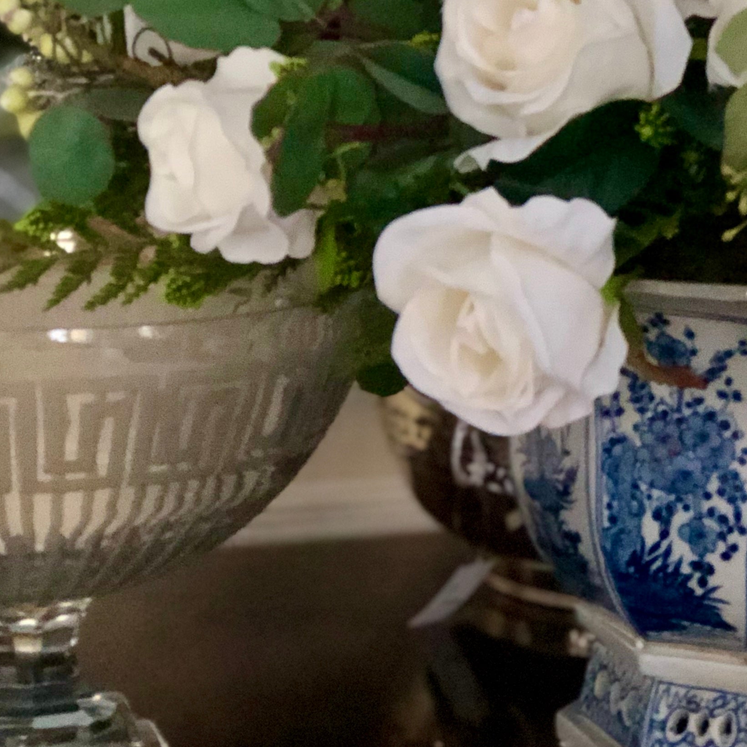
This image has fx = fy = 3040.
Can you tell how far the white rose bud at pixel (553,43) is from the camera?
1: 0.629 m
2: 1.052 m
2: 1.052 m

